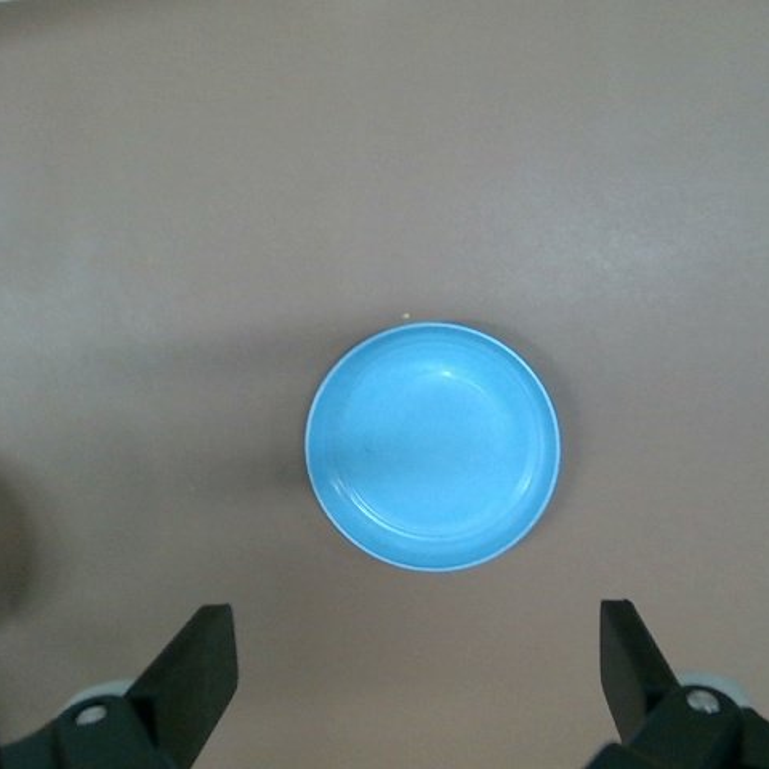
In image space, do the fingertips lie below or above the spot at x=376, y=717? above
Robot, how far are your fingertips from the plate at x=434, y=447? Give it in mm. 337 mm
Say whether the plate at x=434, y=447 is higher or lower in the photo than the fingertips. higher
